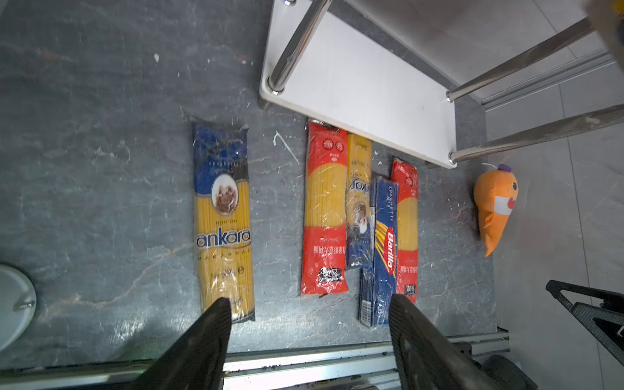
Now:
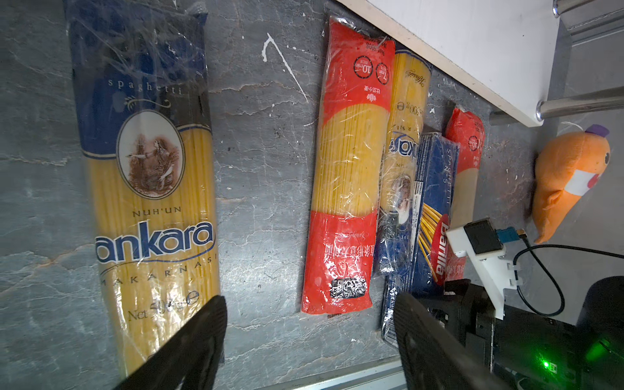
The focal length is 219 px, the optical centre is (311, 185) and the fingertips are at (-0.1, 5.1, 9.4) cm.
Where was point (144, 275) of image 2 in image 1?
[219, 254]
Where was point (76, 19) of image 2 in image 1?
[198, 139]
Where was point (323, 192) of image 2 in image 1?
[310, 214]
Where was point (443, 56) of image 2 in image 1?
[372, 135]
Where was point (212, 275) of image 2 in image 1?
[249, 260]
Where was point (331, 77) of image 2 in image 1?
[311, 150]
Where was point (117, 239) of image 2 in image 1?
[208, 235]
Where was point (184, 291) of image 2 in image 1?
[237, 265]
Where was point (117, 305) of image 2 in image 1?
[205, 270]
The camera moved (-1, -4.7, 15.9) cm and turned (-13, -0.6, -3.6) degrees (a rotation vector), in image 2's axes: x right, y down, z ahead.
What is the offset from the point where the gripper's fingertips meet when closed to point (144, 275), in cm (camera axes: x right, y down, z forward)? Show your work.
In image 1: (219, 254)
Lens distortion: small
Corrected for the turn = (219, 254) rotated by (13, 0.6, 3.6) degrees = (223, 197)
Shift in x = 223 − 144 = 79 px
Pixels from centre = 223 − 311 = -88 px
Depth = (focal length × move right − pixels from centre × move ahead) / shift = (219 × (-1) − (-88) × 15.9) / 79 = (-219 − (-1399.2)) / 79 = 1180.2 / 79 = 14.9 cm
Right of the camera ≈ -11.4 cm
Down from the camera ≈ 5.7 cm
From the fingertips = (right, down, depth) − fingertips = (-11.4, 5.7, 14.9) − (-0.1, 5.1, 9.4) = (-11.3, 0.6, 5.5) cm
Between the fingers? no
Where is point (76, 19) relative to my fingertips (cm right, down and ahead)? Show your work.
In image 1: (198, 139)
Lens distortion: small
Corrected for the turn = (198, 139) rotated by (13, 0.6, 3.6) degrees = (197, 76)
Shift in x = 197 − 76 = 121 px
Pixels from centre = 197 − 311 = -114 px
Depth = (focal length × move right − pixels from centre × move ahead) / shift = (219 × (-1) − (-114) × 15.9) / 121 = (-219 − (-1812.6)) / 121 = 1593.6 / 121 = 13.2 cm
Right of the camera ≈ -14.2 cm
Down from the camera ≈ -9.4 cm
From the fingertips = (right, down, depth) − fingertips = (-14.2, -9.4, 13.2) − (-0.1, 5.1, 9.4) = (-14.1, -14.5, 3.8) cm
Between the fingers? no
